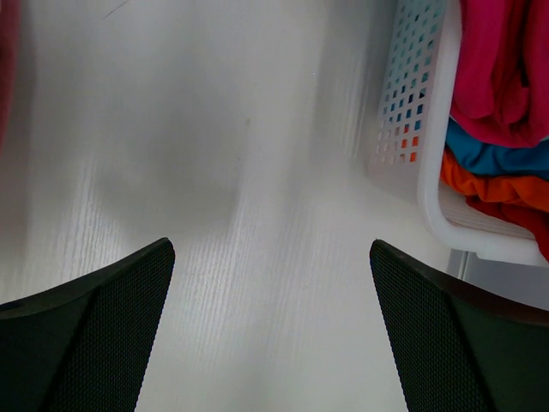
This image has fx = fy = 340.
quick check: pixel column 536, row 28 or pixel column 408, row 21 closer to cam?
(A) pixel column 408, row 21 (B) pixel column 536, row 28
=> B
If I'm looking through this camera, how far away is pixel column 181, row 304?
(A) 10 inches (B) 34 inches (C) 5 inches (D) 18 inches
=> A
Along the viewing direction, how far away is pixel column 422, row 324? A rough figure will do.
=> 4 inches
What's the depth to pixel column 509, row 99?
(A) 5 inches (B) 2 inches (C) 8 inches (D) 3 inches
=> C
